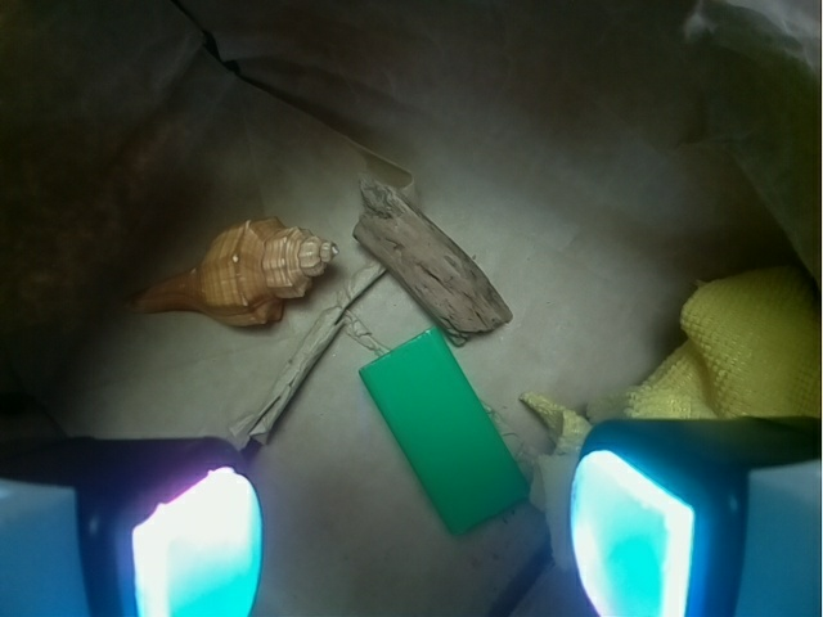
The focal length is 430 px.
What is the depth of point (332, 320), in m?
0.145
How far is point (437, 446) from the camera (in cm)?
13.1
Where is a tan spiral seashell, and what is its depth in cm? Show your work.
Location: (261, 264)
Endpoints: (211, 245), (267, 322)
Size in the image = √((267 - 211)² + (322 - 245)²) = 95 px
Real size ≈ 2.9 cm
Distance from the camera = focal length × real size / size in the image = 430 × 2.9 / 95 = 13.1 cm
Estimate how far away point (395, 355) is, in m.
0.134
